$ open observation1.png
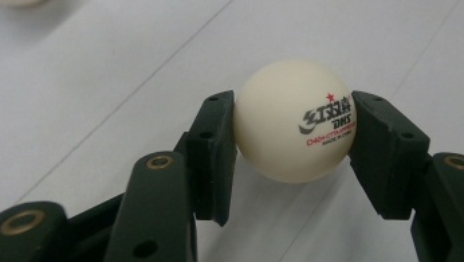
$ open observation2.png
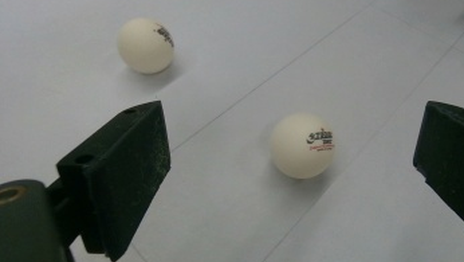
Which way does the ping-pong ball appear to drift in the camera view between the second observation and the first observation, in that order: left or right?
Right

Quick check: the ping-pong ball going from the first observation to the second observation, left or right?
Left

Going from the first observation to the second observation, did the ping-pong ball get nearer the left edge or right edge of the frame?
Left edge

